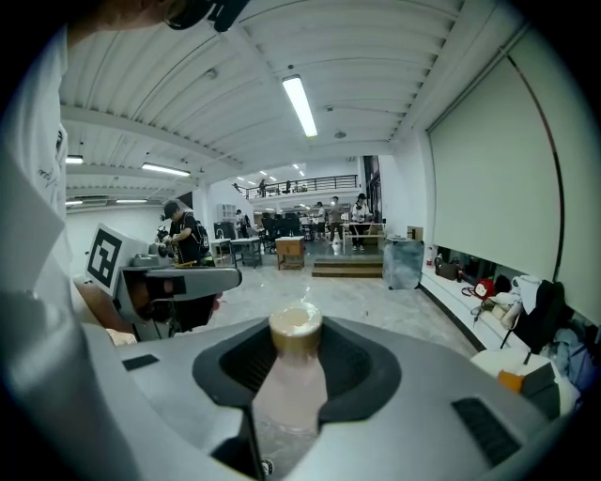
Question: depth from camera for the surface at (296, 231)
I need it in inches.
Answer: 153.1 in.

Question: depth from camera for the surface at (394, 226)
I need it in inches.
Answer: 117.8 in.

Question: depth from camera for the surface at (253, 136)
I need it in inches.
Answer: 89.0 in.

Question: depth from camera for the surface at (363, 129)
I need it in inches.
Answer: 83.9 in.

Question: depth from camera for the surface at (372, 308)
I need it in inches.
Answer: 63.8 in.

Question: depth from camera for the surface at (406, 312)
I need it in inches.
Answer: 56.0 in.

